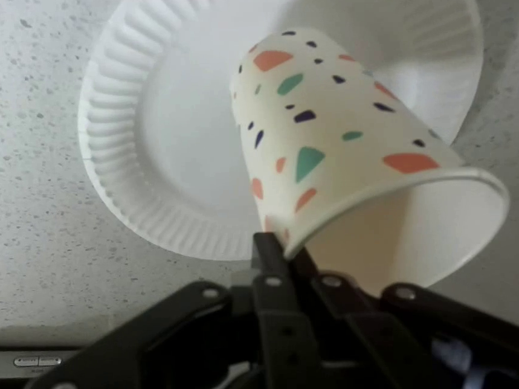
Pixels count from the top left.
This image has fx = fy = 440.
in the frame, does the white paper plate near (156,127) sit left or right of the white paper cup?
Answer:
left
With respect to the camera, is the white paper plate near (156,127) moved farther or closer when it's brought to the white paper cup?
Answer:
closer
